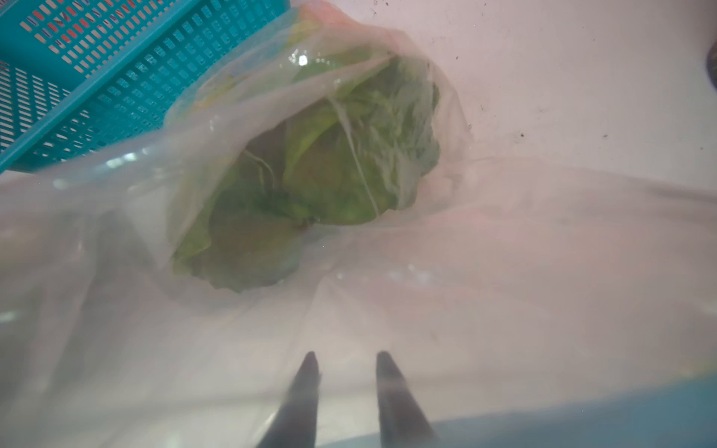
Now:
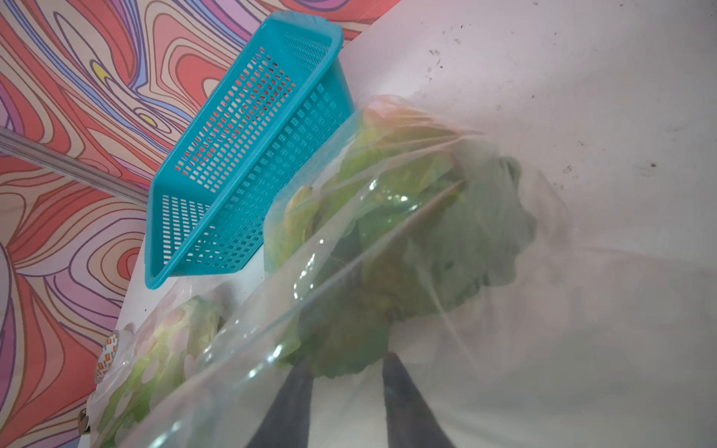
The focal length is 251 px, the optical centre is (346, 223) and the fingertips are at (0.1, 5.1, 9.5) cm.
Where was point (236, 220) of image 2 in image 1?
[124, 115]
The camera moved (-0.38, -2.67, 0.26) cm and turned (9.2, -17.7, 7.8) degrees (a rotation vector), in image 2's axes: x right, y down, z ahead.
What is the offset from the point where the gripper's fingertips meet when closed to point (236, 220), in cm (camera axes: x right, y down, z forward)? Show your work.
In image 1: (124, 115)
Lens distortion: small, but non-square pixels can throw off triangulation
Depth by eye ≈ 30.8 cm
Right of the camera = (x − centre x) × depth / focal length = (236 − 346) × 30.8 / 251 = -13.5 cm
Down from the camera = (y − centre y) × depth / focal length = (220 − 223) × 30.8 / 251 = -0.4 cm
Offset = (right, down, depth) − fingertips = (-13.5, -0.4, 30.8) − (0.1, 5.1, 9.5) = (-13.6, -5.5, 21.3) cm
Is that point where the fingertips would close? no
